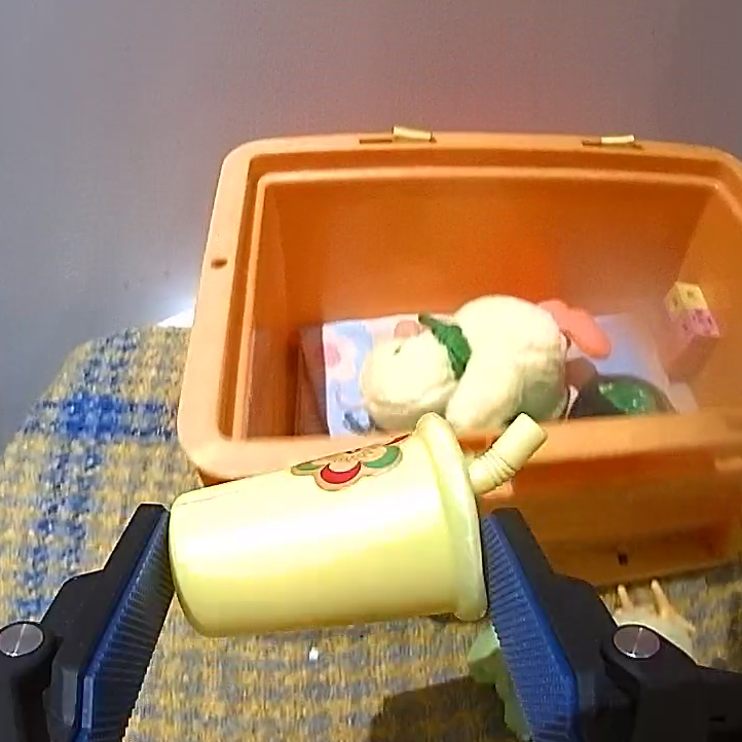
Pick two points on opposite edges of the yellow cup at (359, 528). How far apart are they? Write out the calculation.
Real span: about 3.3 cm
Edges: (355, 449), (365, 623)
Span in the image = sqrt((365 - 355)^2 + (623 - 449)^2) = 174 px
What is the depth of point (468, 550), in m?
0.106
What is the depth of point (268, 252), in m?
0.304
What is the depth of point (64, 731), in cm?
6.3
